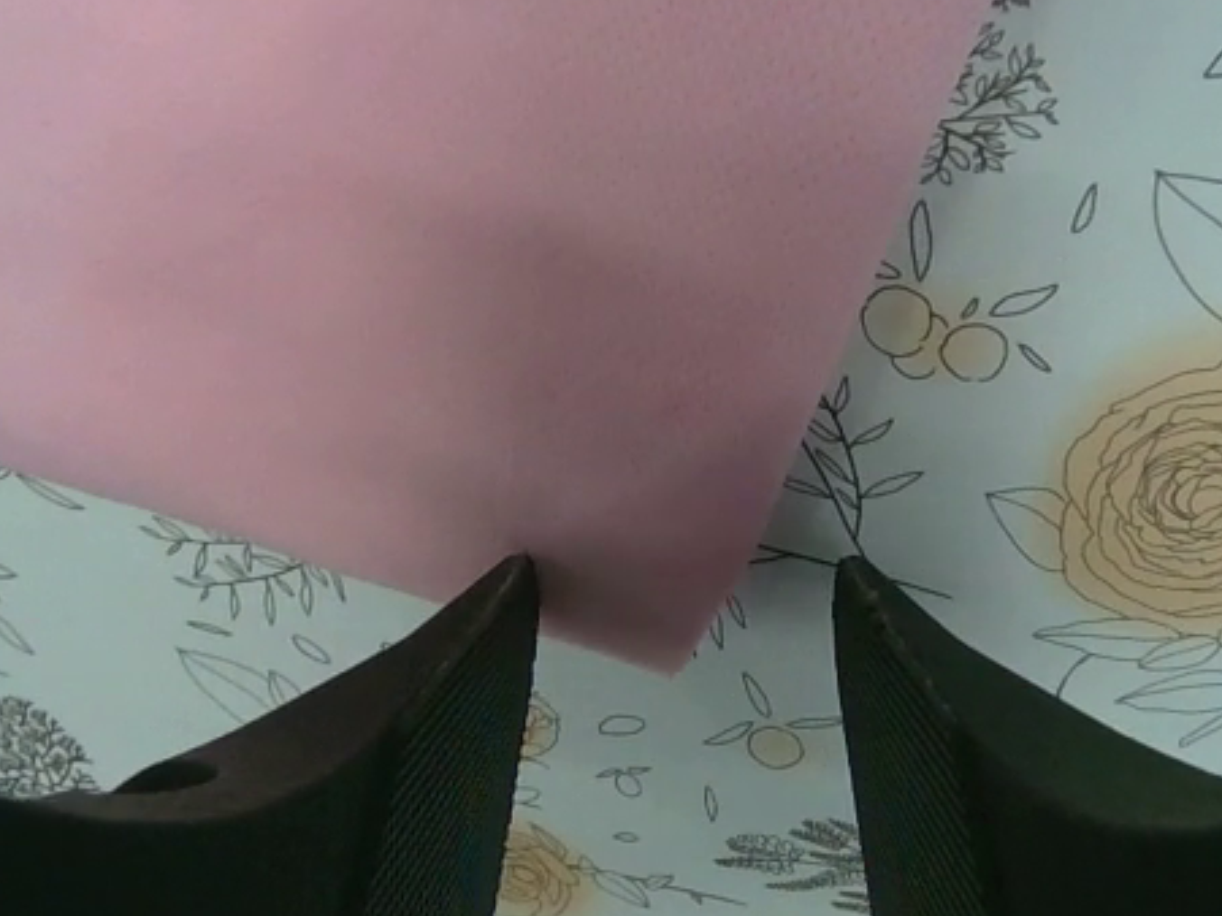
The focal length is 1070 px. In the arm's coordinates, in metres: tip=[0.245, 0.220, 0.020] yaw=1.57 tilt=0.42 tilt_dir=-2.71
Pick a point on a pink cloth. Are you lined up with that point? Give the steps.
Pink cloth: at (375, 177)
Going straight down, the gripper lands at: (686, 568)
Gap right in the picture ≈ -0.039 m
Gap up in the picture ≈ 0.055 m
Picture right, in the arm's axes = (cos(yaw), sin(yaw)) = (cos(1.57), sin(1.57)) = (0.001, 1.000)
Picture up, in the arm's axes = (-sin(yaw), cos(yaw)) = (-1.000, 0.001)
Move = gap right × picture right + gap up × picture up = -0.039 × (0.001, 1.000) + 0.055 × (-1.000, 0.001) = (-0.055, -0.039) m
Goal = tip + move = (0.245, 0.220) + (-0.055, -0.039) = (0.190, 0.181) m
Length of the move = √((-0.055)² + (-0.039)²) = 0.067 m
Lined up (within 0.02 m)? 0.067 ≥ 0.02, so no
